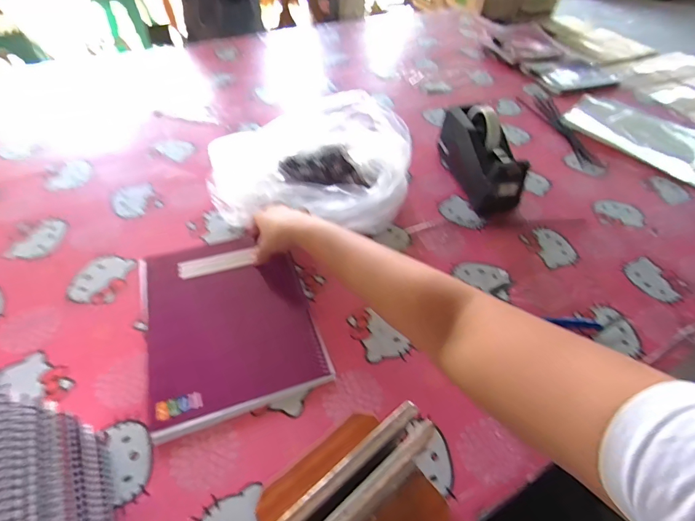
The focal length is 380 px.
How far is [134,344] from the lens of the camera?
0.458 m

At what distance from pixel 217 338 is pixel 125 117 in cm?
60.5

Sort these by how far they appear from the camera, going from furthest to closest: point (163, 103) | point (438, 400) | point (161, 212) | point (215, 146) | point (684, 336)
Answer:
point (163, 103) → point (215, 146) → point (161, 212) → point (684, 336) → point (438, 400)

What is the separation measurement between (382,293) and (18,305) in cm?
47.6

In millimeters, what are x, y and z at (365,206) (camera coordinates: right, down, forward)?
(28, -84, 584)

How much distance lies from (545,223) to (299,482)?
55.8 cm

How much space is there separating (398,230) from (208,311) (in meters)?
0.308

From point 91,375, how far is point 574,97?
3.511ft

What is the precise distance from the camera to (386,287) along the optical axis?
14.36 inches

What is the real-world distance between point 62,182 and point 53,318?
0.285 metres

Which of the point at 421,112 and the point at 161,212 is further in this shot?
the point at 421,112

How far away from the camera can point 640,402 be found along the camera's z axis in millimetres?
201

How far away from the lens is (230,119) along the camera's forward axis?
2.595ft

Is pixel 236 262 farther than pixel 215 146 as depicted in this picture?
No

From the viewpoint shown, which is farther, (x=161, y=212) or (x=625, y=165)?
(x=625, y=165)

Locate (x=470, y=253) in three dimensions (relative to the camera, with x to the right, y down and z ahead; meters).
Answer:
(0.192, -0.011, 0.589)

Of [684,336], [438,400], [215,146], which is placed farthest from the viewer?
[215,146]

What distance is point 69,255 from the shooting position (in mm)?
543

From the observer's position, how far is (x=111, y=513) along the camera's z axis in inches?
13.24

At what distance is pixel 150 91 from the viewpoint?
91.4 centimetres

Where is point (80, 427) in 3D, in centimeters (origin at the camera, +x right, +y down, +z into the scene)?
(-25.0, 15.7, 35.2)

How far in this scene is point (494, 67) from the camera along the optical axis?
105.3cm

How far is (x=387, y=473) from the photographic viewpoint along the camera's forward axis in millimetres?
284
